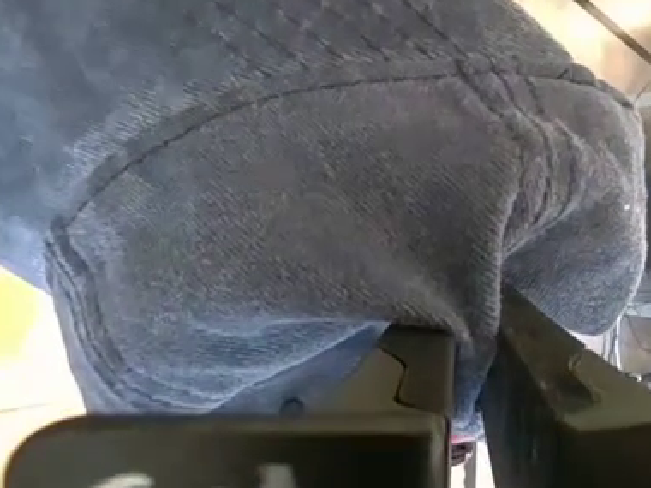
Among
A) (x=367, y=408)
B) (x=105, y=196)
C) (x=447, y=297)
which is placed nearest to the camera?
(x=367, y=408)

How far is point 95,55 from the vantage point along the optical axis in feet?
0.364

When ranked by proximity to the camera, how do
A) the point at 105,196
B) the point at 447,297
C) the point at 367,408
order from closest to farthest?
1. the point at 367,408
2. the point at 447,297
3. the point at 105,196

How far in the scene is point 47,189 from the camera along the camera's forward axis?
122mm

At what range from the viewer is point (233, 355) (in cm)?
10.8

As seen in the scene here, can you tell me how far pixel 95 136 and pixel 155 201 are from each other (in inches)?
0.76

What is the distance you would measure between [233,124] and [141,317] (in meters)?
0.040

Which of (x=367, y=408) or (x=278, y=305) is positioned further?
(x=278, y=305)

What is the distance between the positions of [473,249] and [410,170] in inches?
0.68

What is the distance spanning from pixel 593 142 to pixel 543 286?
0.031 meters

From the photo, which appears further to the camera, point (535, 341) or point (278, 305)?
point (278, 305)

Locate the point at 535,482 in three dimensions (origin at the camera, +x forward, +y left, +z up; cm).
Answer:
(6.4, -2.5, -2.8)

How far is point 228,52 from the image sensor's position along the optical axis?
0.337 feet

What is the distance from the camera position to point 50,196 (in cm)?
12.1

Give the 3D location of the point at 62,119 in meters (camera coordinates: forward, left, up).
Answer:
(0.116, 0.051, 0.025)

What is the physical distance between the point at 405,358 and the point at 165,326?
0.053m

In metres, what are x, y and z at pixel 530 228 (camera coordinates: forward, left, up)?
(0.100, -0.038, 0.003)

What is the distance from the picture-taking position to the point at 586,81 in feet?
0.342

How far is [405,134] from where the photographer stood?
96mm

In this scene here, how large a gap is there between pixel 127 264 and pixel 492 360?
6.9 centimetres

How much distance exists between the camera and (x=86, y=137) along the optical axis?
0.114 meters

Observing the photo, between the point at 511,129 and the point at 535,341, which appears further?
the point at 511,129

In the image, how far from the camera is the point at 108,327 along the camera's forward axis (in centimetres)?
11.5
